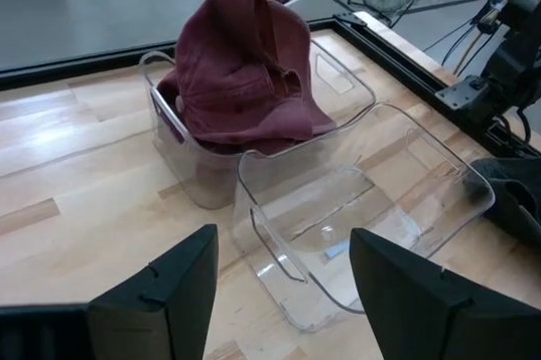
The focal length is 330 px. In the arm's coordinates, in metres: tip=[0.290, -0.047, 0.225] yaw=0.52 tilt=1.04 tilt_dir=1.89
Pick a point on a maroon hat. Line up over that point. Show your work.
Maroon hat: pixel (237, 85)
Spot straight below the gripper: (185, 357)
Error right in the image ~ 0.006 m
Error up in the image ~ 0.250 m
Image right, in the arm's axes = (cos(yaw), sin(yaw)) = (cos(0.52), sin(0.52)) = (0.868, 0.497)
Image up, in the arm's axes = (-sin(yaw), cos(yaw)) = (-0.497, 0.868)
Move = error right * image right + error up * image up = 0.006 * (0.868, 0.497) + 0.250 * (-0.497, 0.868) = (-0.119, 0.220) m
New position = tip + move = (0.290, -0.047) + (-0.119, 0.220) = (0.171, 0.173) m
Length of the move = sqrt((-0.119)**2 + 0.220**2) = 0.250 m
Lined up to begin with (within 0.02 m)? 0.250 >= 0.02, so no
